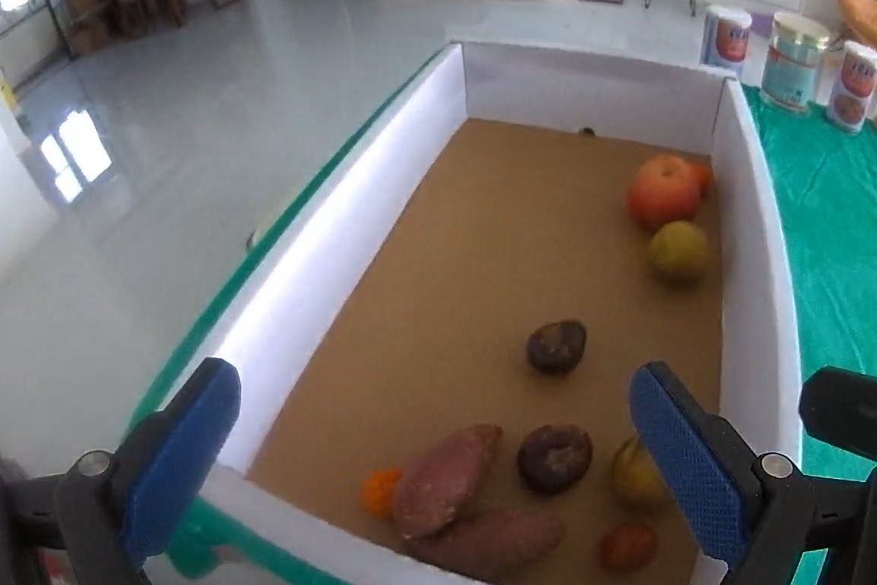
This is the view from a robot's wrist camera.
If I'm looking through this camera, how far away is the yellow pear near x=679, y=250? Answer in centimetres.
30.5 cm
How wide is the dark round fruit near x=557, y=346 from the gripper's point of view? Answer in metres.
0.039 m
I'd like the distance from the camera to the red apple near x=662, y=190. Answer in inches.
13.4 in
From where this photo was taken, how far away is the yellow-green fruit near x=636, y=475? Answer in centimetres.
21.2 cm
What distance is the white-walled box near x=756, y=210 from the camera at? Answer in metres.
0.259 m
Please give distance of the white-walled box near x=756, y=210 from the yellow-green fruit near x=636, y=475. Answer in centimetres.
18.4 cm
